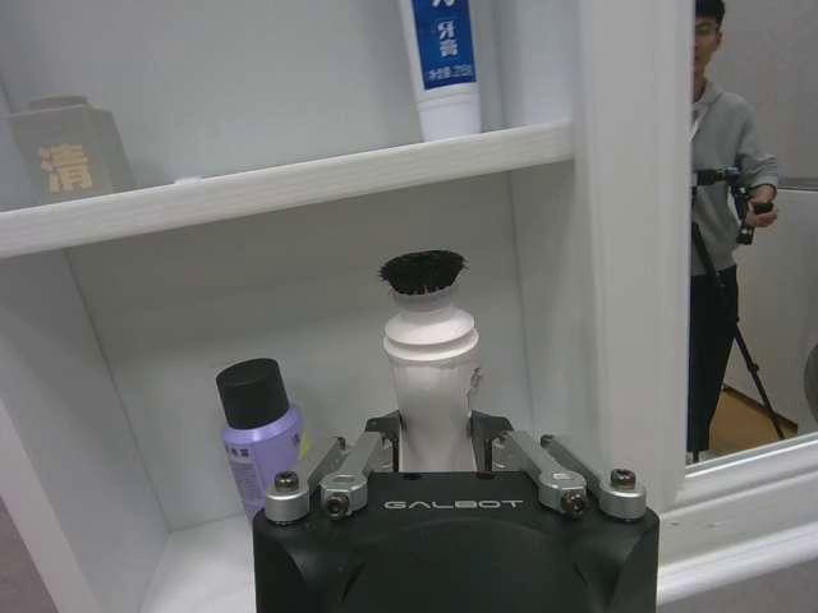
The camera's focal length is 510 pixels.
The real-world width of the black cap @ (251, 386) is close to 3.0 cm.
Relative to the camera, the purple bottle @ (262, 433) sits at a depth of 25.3 cm.
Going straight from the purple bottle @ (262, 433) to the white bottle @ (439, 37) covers 20.8 cm.
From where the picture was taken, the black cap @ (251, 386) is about 24.9 cm away.
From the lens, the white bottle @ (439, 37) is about 23.0 cm away.
